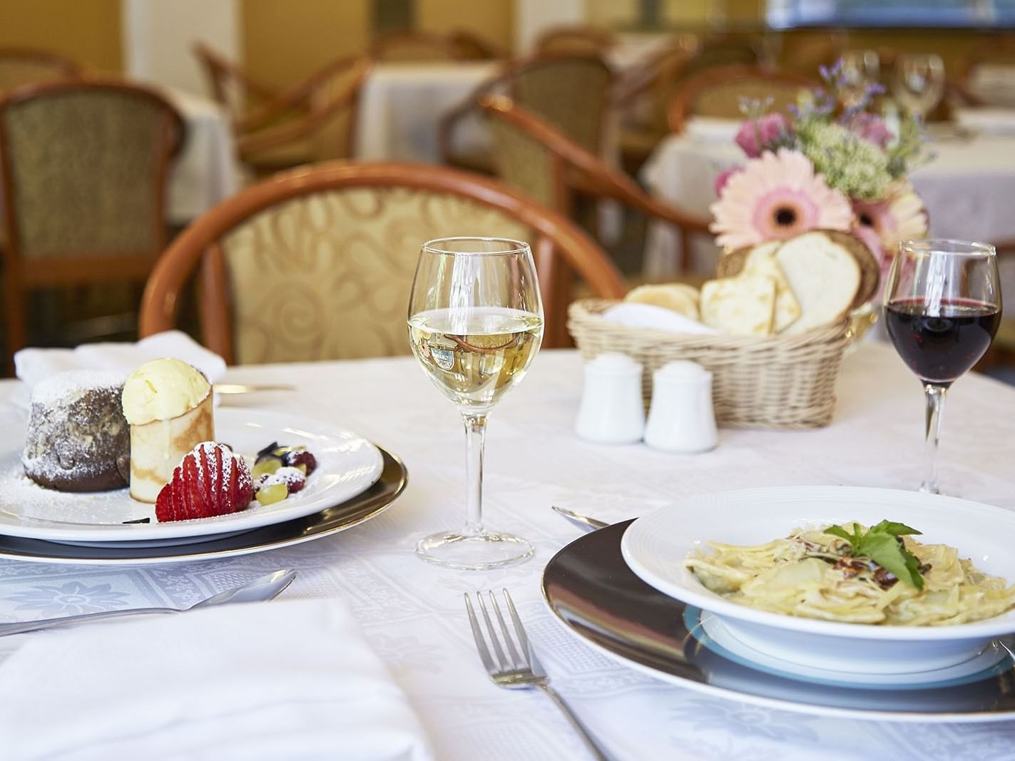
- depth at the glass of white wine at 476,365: 3.6 feet
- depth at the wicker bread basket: 4.4 feet
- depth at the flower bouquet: 4.7 feet
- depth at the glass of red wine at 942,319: 3.8 feet
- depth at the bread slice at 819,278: 4.5 feet
